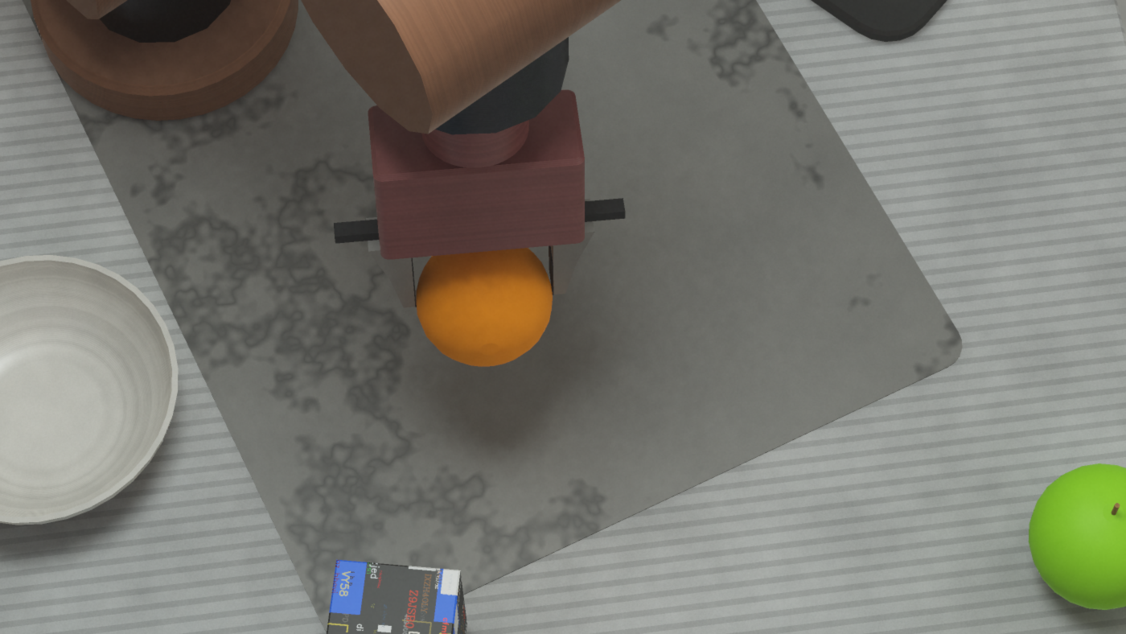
The point at 504,329 sits 1.29 m from the camera.
Taking depth into account, the point at 55,519 and the point at 581,371 are 0.28 m apart.
The point at 524,430 lies at roughly 1.42 m from the camera.
